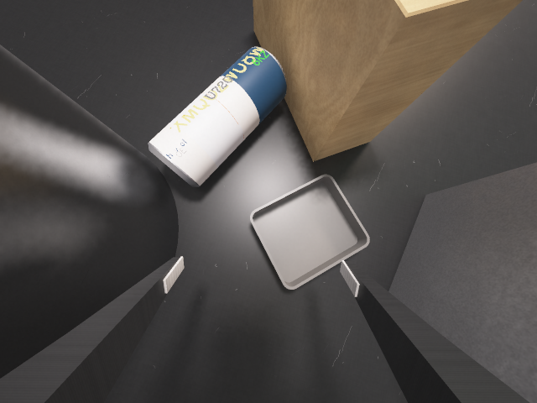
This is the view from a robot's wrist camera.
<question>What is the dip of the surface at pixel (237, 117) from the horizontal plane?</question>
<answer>47°.</answer>
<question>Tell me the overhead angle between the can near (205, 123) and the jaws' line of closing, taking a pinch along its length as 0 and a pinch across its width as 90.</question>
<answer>52°.</answer>
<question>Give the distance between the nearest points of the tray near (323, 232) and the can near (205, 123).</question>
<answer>0.051m.</answer>
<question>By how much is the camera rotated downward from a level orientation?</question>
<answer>78°.</answer>
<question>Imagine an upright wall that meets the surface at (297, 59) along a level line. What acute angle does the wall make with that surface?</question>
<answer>0°.</answer>
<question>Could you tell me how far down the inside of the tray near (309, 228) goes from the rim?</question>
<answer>0.018m.</answer>
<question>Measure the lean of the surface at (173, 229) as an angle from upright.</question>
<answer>0°.</answer>
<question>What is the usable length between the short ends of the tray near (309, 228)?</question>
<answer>0.082m.</answer>
